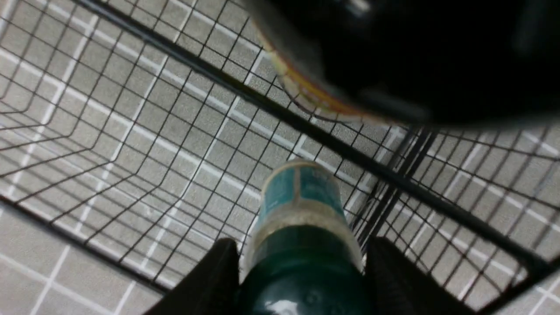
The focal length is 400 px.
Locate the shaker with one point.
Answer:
(299, 197)

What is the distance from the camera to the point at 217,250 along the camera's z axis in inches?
4.20

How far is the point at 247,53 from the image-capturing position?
261mm

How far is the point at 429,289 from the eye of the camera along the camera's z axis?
85mm

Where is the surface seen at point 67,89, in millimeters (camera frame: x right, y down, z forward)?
(-152, -52, 275)

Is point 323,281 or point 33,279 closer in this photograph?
point 323,281

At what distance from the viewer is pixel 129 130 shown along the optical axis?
0.276m

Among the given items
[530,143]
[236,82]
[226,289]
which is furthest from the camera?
[530,143]

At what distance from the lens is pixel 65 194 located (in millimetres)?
285

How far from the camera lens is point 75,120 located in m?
0.278

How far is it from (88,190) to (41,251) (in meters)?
0.060

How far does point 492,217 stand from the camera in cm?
27.4

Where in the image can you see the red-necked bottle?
(393, 52)

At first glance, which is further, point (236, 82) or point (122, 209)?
point (122, 209)

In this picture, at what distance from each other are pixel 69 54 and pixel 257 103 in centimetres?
21.2

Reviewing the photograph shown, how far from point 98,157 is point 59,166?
0.029 metres

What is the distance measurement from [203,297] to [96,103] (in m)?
0.234

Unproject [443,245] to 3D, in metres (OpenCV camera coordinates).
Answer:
(0.109, 0.057, 0.278)

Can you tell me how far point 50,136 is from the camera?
0.281 meters
